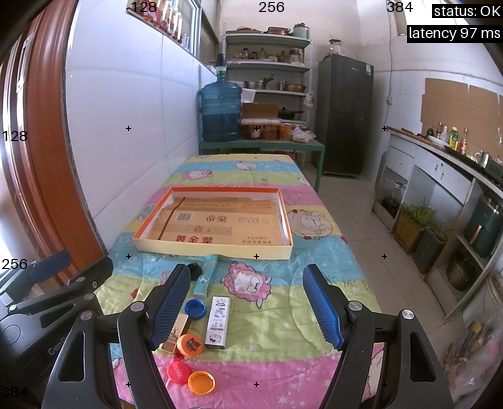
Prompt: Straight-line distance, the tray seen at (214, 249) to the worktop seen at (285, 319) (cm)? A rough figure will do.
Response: 16 cm

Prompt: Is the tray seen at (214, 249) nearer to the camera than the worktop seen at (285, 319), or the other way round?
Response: The worktop

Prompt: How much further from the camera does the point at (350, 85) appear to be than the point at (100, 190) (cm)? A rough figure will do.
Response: 122 cm

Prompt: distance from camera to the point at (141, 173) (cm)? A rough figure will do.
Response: 49 cm

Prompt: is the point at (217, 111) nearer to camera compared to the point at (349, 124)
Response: Yes

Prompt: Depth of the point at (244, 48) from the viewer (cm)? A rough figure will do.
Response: 174 cm

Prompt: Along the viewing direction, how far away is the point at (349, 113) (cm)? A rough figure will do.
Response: 174 cm

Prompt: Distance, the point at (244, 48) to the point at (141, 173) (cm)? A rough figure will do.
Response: 232 cm

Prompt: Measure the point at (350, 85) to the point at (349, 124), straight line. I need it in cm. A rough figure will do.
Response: 47 cm

